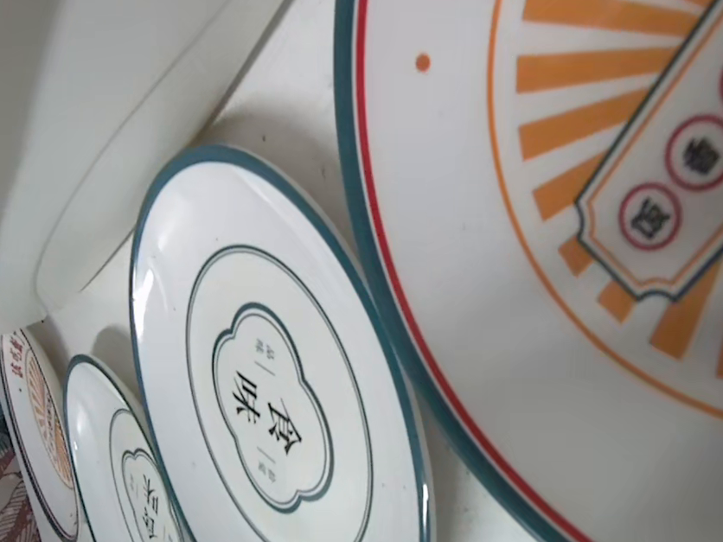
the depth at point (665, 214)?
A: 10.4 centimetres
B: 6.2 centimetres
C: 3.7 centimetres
A
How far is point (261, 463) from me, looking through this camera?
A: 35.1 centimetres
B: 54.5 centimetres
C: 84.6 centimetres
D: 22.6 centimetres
D
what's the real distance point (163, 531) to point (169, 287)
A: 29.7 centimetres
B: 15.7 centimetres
B
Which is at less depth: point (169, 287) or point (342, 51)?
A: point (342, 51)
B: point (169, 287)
A
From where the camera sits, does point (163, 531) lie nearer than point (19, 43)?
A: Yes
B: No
B
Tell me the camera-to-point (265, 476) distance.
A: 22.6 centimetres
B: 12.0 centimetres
A
